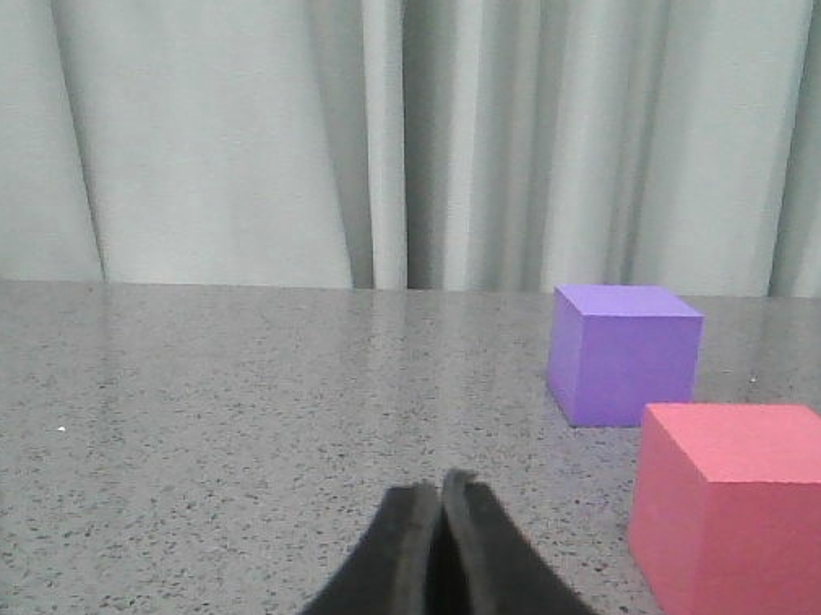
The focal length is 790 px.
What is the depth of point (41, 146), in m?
0.605
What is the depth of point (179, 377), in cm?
45.6
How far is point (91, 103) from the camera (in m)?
0.608
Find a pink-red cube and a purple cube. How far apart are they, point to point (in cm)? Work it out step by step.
Pink-red cube: pixel (765, 521), depth ≈ 23.7 cm
Purple cube: pixel (623, 339), depth ≈ 39.4 cm
Offset across the image ≈ 5.6 cm
Depth offset = 39.4 − 23.7 = 15.7 cm
Distance = √(offset across the image² + depth offset²) = √(5.6² + 15.7²) = 16.7 cm
